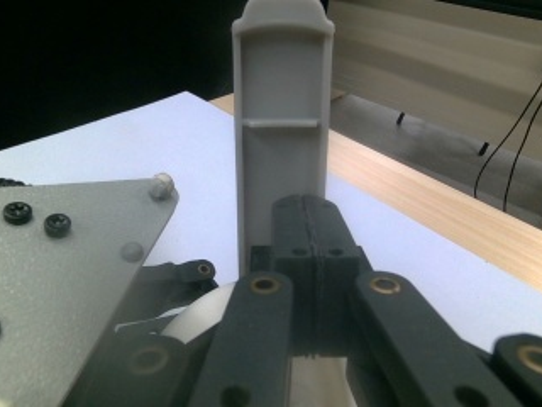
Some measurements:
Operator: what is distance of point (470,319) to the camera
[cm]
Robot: 23 cm
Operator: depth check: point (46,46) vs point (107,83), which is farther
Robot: point (107,83)
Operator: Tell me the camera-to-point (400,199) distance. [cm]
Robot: 37 cm
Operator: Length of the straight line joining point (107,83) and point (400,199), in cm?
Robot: 63 cm
